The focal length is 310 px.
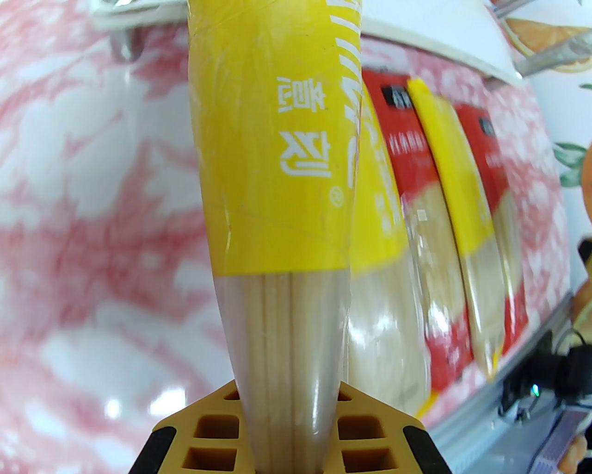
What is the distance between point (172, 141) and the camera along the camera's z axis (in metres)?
0.180

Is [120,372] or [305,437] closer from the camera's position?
[305,437]

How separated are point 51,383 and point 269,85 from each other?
8.21 inches

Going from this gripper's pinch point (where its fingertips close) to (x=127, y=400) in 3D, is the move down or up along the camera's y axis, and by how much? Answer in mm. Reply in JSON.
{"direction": "down", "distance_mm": 55}

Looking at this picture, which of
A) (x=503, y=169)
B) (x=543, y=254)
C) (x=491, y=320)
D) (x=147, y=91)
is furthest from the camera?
(x=543, y=254)

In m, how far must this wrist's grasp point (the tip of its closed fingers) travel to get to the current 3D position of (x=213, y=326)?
0.099

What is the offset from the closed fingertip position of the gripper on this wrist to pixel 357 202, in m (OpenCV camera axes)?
(0.043, -0.066, 0.077)

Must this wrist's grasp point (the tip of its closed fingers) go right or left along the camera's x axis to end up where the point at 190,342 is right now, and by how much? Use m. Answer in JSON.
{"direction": "left", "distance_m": 0.053}

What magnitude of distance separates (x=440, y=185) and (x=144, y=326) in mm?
236

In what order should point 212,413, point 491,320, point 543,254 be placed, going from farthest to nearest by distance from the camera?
1. point 543,254
2. point 491,320
3. point 212,413

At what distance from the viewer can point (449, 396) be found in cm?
26.2

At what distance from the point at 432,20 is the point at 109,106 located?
27.8 centimetres

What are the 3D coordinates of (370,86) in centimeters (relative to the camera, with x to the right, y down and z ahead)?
(6.2, -11.3, 20.7)

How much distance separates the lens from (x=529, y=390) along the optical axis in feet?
1.041

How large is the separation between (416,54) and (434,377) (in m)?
0.329

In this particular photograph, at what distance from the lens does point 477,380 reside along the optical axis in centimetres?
28.2

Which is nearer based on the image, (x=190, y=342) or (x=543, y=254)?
(x=190, y=342)

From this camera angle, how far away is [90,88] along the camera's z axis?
15.9 centimetres

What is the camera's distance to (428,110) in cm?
22.1

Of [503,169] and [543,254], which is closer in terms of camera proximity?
[503,169]

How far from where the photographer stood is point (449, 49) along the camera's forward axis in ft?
0.705

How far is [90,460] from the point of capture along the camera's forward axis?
13.5 cm

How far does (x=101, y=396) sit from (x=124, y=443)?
3.8 cm

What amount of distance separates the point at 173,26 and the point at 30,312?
22.5 cm

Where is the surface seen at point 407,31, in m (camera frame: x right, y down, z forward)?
(0.094, -0.162, 0.187)

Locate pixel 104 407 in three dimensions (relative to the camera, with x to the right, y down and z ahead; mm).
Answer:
(-116, 107, 148)

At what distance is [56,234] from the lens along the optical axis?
148 millimetres
